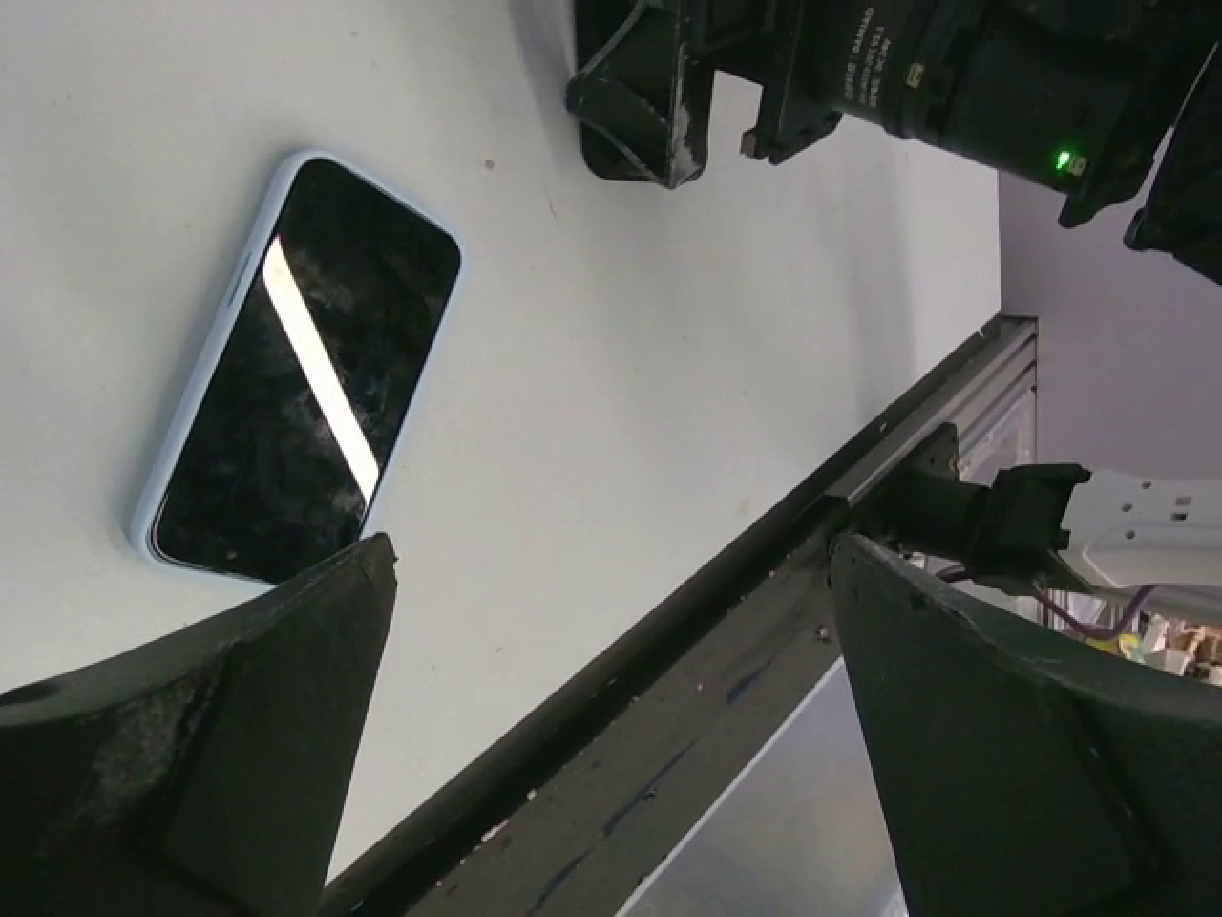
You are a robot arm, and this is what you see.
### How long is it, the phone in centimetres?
14.5

